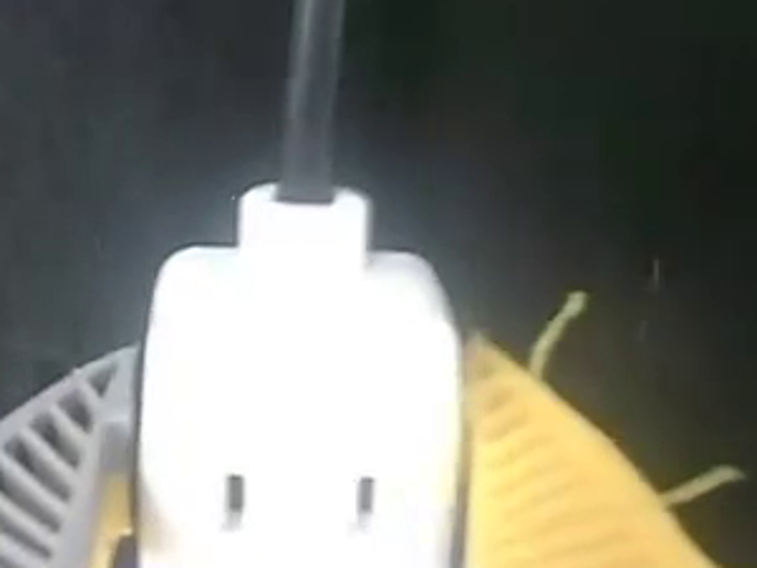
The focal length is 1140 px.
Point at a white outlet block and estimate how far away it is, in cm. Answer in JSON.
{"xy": [301, 364], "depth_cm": 11.0}
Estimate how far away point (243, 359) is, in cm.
11.0
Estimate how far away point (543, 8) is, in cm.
12.6
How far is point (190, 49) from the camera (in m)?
0.12
